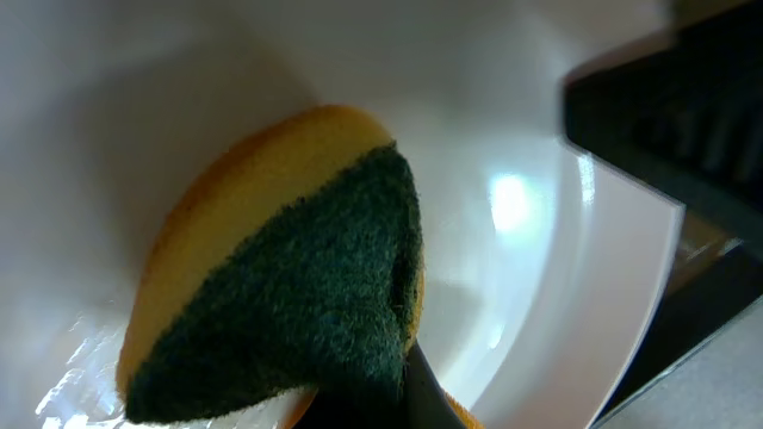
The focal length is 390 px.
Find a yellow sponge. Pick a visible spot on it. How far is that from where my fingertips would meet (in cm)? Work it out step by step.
Where the fingertips would meet: pixel (378, 352), depth ≈ 9.5 cm
Yellow sponge: pixel (298, 274), depth ≈ 6.1 cm
Forward = object depth - fingertip depth = 6.1 - 9.5 = -3.4 cm
Right of the fingertips ≈ -1.2 cm
Down from the fingertips ≈ -2.4 cm
Distance = √(forward² + right² + down²) = √((-3.4)² + (-1.2)² + (-2.4)²) = 4.3 cm
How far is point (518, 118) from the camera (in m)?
0.09
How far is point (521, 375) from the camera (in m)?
0.13
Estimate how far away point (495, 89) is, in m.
0.09
